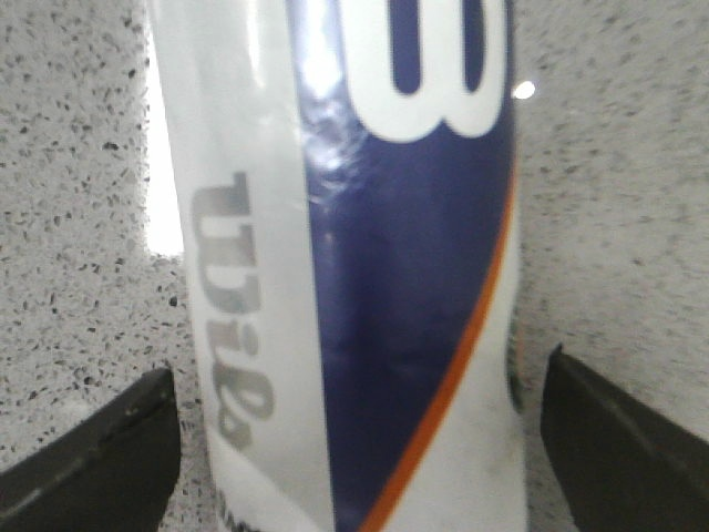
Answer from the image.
What distance separates pixel (491,359) from the camera?

Pixel (491,359) appears at a camera distance of 0.096 m.

What distance separates pixel (247,167) from the camera?

Pixel (247,167) appears at a camera distance of 0.084 m.

What distance separates pixel (515,452) from the camera?

Pixel (515,452) appears at a camera distance of 0.107 m.

What distance separates pixel (31,293) from the camera?

Pixel (31,293) appears at a camera distance of 0.152 m.

What distance separates pixel (589,82) from the camera?

Pixel (589,82) appears at a camera distance of 0.159 m.

